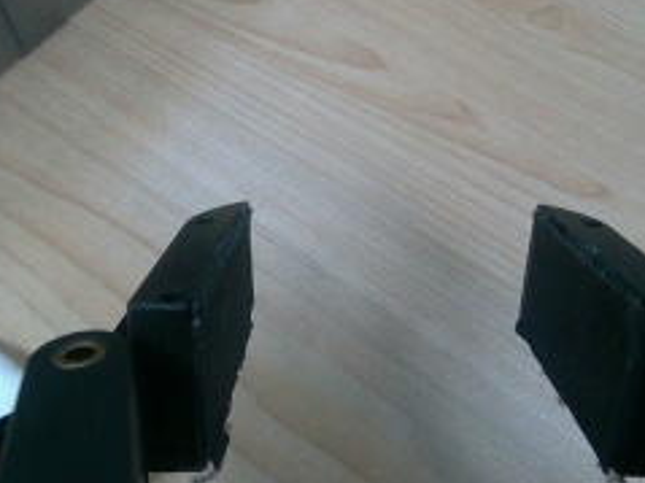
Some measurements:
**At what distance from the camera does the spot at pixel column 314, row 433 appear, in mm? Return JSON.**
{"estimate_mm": 147}

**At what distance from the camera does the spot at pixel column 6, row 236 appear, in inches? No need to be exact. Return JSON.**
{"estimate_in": 6}

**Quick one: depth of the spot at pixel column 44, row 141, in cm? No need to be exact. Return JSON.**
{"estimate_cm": 17}

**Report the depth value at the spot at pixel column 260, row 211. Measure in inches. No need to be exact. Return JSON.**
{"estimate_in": 7}

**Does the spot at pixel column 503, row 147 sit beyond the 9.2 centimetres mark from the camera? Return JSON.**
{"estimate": true}

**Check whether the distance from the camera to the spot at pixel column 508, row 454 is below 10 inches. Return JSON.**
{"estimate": true}

